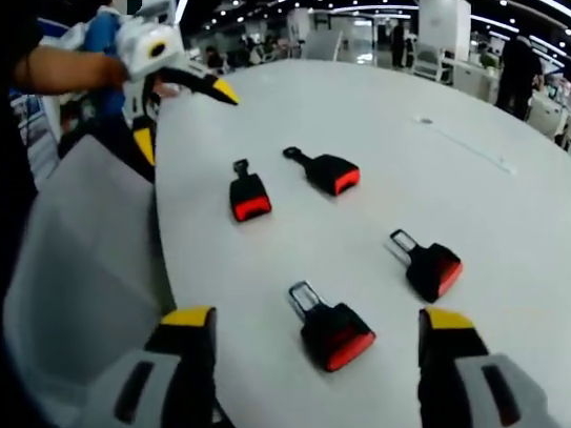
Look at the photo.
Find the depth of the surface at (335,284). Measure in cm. 20.9 cm
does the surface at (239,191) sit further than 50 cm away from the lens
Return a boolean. false
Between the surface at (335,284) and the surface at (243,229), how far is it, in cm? 13.5 cm
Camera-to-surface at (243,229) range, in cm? 28.0 cm
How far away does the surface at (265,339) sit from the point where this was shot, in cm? 18.2 cm
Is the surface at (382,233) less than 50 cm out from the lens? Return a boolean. true
